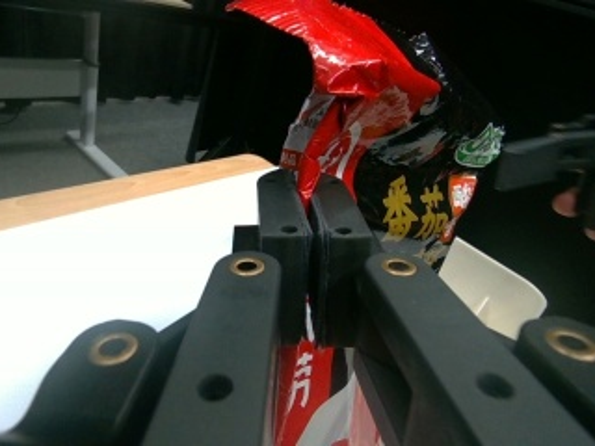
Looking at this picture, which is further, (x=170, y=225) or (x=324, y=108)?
(x=170, y=225)

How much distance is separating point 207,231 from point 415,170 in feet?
1.07

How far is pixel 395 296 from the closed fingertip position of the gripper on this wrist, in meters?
0.05

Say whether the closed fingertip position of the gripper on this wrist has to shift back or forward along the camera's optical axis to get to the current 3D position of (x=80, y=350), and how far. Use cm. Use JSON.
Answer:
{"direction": "back", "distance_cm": 5.2}

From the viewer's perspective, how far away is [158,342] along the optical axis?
5.9 cm

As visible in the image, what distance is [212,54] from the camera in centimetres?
136.0

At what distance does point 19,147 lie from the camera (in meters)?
1.63

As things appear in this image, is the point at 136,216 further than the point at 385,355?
Yes

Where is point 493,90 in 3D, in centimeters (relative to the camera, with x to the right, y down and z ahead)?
(47.1, -32.1, 100.2)

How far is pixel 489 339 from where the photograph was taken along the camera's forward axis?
0.192 ft

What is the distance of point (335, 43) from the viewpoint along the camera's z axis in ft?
0.34

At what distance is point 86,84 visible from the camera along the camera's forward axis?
157.7 centimetres

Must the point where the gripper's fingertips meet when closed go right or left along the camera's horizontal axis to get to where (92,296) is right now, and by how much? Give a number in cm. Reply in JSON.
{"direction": "left", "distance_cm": 16.6}

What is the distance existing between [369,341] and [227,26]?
1365 millimetres

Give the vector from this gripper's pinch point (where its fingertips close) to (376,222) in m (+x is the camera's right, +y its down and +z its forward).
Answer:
(0.032, 0.004, 0.047)

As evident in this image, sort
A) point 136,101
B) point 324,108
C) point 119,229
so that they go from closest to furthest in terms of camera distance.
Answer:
point 324,108, point 119,229, point 136,101

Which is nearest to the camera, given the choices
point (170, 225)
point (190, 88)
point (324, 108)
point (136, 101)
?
point (324, 108)

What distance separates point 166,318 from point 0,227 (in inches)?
7.40

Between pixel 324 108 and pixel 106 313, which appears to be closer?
pixel 324 108

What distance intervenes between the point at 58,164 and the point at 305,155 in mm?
1825

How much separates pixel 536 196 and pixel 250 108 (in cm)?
92.4

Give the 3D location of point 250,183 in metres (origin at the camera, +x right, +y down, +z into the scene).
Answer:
(-0.068, -0.057, 0.571)

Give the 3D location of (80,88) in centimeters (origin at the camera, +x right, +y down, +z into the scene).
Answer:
(-89.5, -55.7, 160.4)

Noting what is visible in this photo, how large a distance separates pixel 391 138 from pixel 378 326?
3.20 inches

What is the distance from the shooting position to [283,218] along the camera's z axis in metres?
0.09

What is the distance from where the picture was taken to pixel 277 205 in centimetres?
9.8

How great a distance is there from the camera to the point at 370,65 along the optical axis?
0.10 metres
